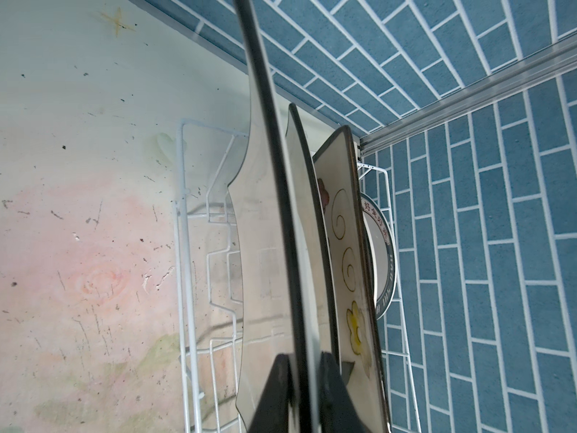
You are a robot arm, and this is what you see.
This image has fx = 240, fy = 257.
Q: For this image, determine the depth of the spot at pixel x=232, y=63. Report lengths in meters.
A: 0.398 m
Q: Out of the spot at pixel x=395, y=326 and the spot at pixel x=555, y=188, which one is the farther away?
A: The spot at pixel x=395, y=326
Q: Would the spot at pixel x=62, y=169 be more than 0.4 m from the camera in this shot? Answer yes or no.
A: No
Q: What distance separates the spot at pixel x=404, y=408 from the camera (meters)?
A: 0.471 m
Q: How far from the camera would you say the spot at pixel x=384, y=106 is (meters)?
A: 0.510 m
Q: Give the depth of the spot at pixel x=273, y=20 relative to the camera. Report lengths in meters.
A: 0.354 m
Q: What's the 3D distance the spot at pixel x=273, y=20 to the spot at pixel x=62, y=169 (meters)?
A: 0.309 m
